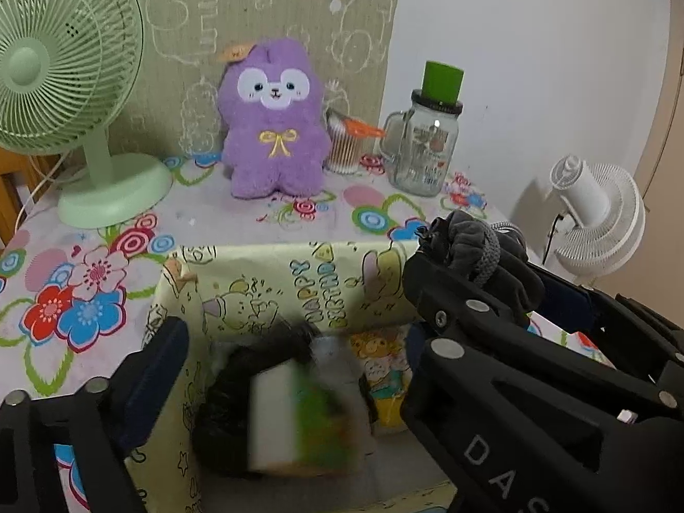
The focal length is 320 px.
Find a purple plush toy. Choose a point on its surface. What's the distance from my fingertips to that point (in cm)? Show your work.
Where the fingertips would meet: at (294, 317), depth ≈ 13.1 cm
Purple plush toy: at (270, 94), depth ≈ 35.8 cm
Forward = object depth - fingertip depth = 35.8 - 13.1 = 22.7 cm
Right of the fingertips ≈ -3.0 cm
Down from the fingertips ≈ -20.5 cm
Total distance = sqrt(forward^2 + right^2 + down^2) = sqrt(22.7^2 + (-3.0)^2 + (-20.5)^2) = 30.7 cm
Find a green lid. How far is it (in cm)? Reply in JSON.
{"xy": [442, 80], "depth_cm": 33.4}
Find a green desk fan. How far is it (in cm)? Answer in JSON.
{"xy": [38, 96], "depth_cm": 19.1}
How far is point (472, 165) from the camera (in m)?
0.578
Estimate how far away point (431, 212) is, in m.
0.398
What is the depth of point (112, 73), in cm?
22.4
